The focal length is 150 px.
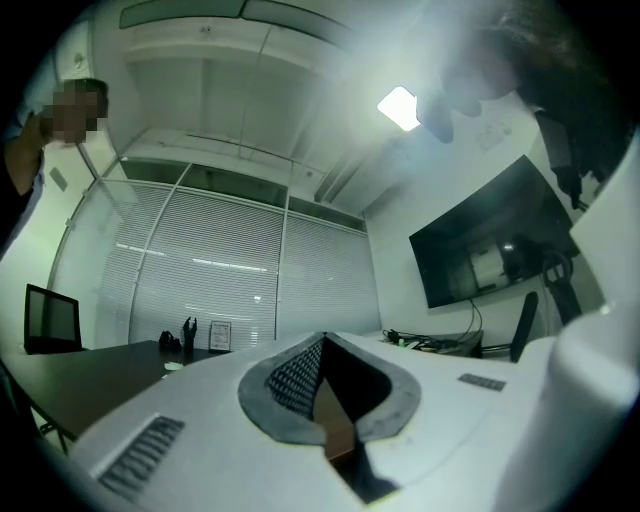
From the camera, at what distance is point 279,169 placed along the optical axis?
196.7 centimetres

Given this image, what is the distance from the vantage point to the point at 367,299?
1842 millimetres

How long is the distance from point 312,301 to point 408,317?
108.1cm

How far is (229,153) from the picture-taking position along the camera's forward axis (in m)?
1.649

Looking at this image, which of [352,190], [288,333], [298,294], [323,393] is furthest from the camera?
[352,190]

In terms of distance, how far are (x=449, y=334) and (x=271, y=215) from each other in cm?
219.0

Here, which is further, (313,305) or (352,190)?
(352,190)

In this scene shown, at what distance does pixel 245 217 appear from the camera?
1478 millimetres

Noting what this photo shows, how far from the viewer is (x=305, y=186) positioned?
2.078m

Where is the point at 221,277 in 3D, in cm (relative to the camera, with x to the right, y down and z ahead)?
(-89.4, 17.7, 117.4)

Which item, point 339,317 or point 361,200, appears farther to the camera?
point 361,200

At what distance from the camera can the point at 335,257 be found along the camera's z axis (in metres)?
1.848

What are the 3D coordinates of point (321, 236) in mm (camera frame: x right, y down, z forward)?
(-23, -262, 1866)

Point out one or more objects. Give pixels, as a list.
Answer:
- dark screen (489, 235)

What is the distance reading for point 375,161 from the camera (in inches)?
59.30

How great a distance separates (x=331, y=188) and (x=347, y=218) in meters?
0.544

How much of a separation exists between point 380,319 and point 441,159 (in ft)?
7.146

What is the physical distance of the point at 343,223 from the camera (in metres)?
2.176
